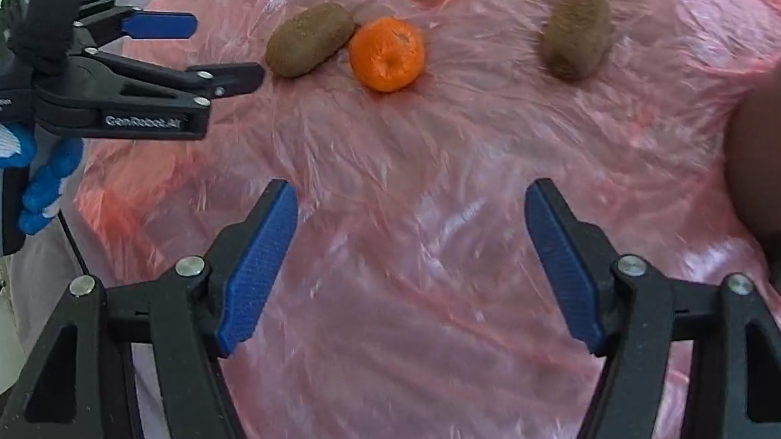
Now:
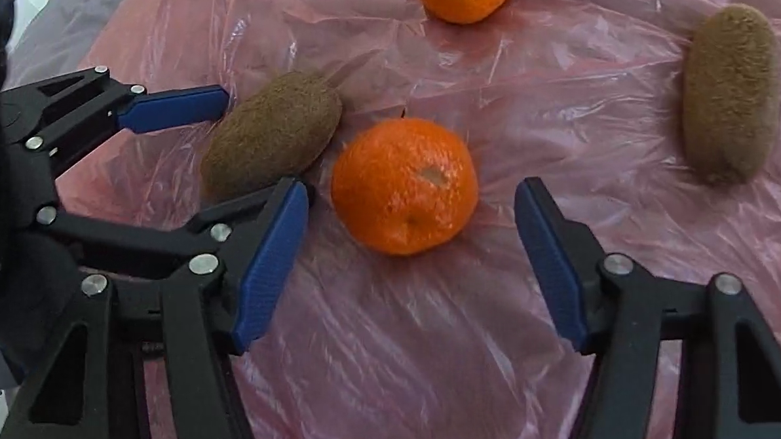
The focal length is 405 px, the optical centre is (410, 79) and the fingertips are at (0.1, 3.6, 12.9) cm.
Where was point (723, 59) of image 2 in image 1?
[565, 9]
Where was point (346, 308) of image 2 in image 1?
[347, 114]
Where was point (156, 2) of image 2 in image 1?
out of view
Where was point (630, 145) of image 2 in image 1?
[510, 51]
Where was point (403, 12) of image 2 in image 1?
out of view
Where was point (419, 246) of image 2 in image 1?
[391, 81]
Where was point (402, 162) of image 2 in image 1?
[387, 32]
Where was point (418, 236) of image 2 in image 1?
[391, 72]
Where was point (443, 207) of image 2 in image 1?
[406, 55]
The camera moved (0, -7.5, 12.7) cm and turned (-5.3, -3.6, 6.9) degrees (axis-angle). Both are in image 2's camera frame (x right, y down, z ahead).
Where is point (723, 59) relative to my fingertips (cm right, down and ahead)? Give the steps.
Match in image 1: (565, 9)
Lens distortion: too large to triangulate
Estimated depth: about 11.4 cm
Right of the camera: about 11.3 cm
Down from the camera: about -0.7 cm
Offset = (right, down, depth) - fingertips = (11.3, -0.7, 11.4) - (0.1, 3.6, 12.9) = (11.2, -4.3, -1.5) cm
If I closed now, would that point be between the fingertips? no
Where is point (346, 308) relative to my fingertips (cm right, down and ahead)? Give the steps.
Match in image 1: (347, 114)
Lens distortion: too large to triangulate
Estimated depth: about 12.5 cm
Right of the camera: about -2.2 cm
Down from the camera: about 8.1 cm
Offset = (right, down, depth) - fingertips = (-2.2, 8.1, 12.5) - (0.1, 3.6, 12.9) = (-2.3, 4.5, -0.4) cm
If I closed now, would that point be between the fingertips? no
